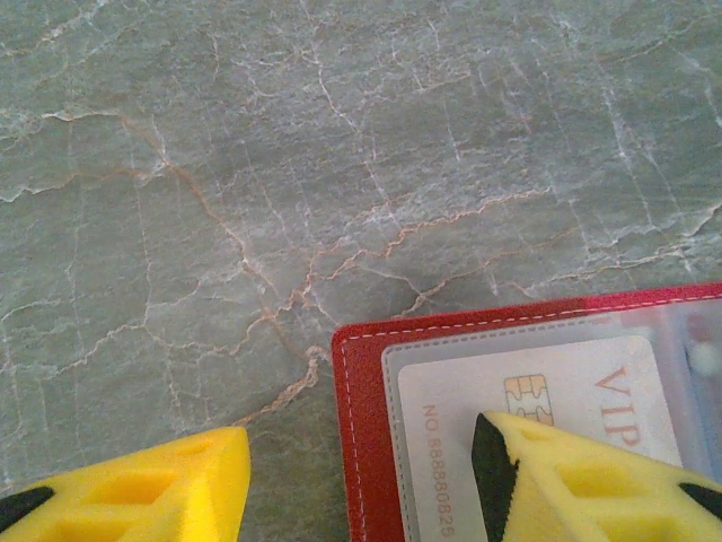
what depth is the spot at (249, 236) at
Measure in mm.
Estimated at 113 mm.
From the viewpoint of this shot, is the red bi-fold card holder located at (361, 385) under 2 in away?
no
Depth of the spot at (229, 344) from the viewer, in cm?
The spot at (229, 344) sits about 11.1 cm away.
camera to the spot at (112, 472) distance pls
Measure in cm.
I'd say 7.0 cm.
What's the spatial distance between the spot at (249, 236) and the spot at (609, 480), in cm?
It comes to 9.0 cm.
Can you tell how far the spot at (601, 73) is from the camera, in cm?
Close to 10.5 cm.
